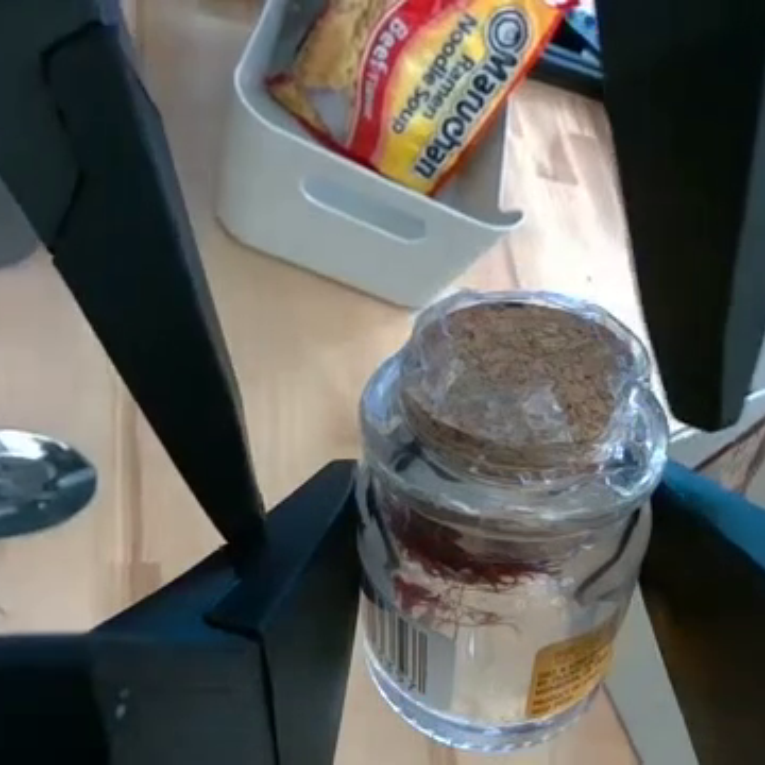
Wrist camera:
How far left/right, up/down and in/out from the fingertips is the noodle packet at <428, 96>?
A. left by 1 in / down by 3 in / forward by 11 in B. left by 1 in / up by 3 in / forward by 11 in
B

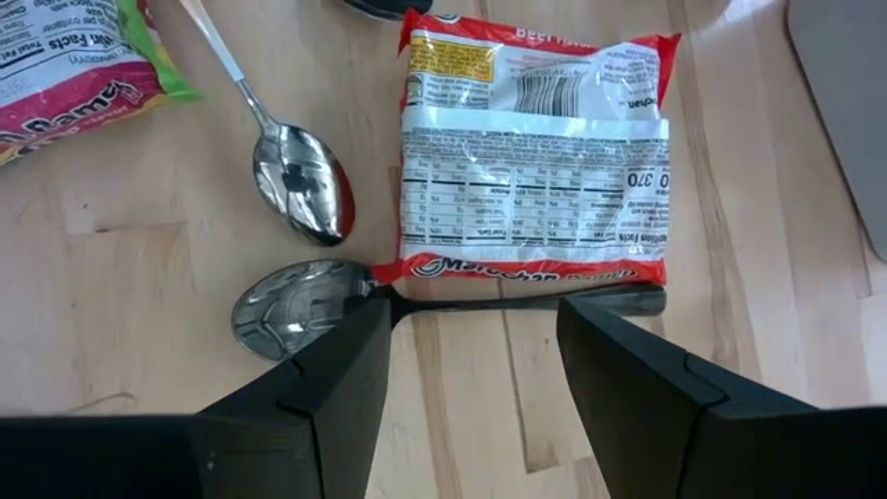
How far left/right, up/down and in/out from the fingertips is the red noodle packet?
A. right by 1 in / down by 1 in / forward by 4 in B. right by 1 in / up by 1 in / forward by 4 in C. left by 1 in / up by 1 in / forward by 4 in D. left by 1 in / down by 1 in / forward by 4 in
B

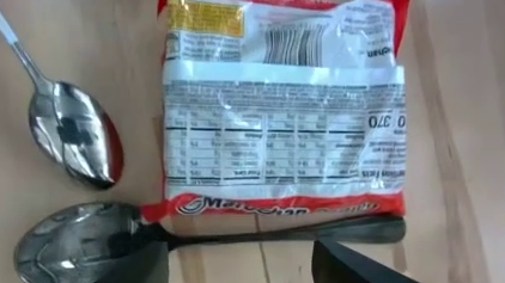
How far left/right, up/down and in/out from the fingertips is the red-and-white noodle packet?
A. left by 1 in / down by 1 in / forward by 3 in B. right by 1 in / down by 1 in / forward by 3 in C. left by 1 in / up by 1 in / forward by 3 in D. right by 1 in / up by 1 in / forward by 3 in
D

